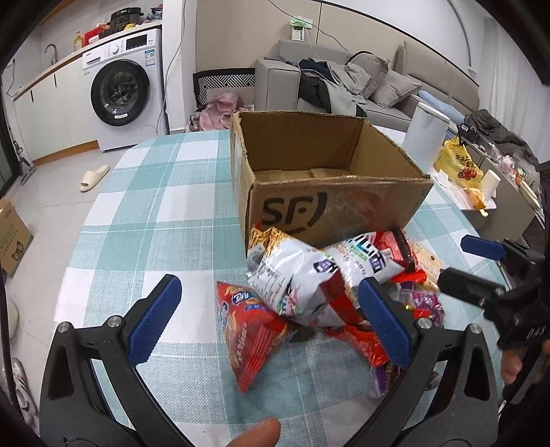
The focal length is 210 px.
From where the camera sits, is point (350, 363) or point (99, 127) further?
point (99, 127)

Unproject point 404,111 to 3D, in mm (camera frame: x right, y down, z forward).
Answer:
(1284, -981, 1522)

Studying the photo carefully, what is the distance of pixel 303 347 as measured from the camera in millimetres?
177

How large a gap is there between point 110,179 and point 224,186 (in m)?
0.25

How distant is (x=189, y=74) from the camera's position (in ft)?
4.83

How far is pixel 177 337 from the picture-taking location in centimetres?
17.1

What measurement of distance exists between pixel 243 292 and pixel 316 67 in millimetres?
1742

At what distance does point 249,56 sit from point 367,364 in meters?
2.29

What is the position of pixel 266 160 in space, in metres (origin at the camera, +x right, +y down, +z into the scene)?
(-0.005, -0.091, 0.343)

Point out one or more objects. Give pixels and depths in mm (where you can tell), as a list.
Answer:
- washing machine (123,89): 1184 mm
- tablecloth (154,213): 288 mm
- open cardboard box (330,203): 189 mm
- grey sofa (386,116): 1366 mm
- white chip bag (296,281): 128 mm
- yellow bag (457,162)

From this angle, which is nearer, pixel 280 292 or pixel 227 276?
pixel 280 292

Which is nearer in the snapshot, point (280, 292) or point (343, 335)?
point (280, 292)

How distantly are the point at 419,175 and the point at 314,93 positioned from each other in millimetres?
1328

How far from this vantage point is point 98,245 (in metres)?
0.23

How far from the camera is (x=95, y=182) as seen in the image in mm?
1102

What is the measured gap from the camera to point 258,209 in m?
0.18

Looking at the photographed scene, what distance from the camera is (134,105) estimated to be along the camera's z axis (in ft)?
3.93

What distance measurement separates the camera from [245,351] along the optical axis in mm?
127
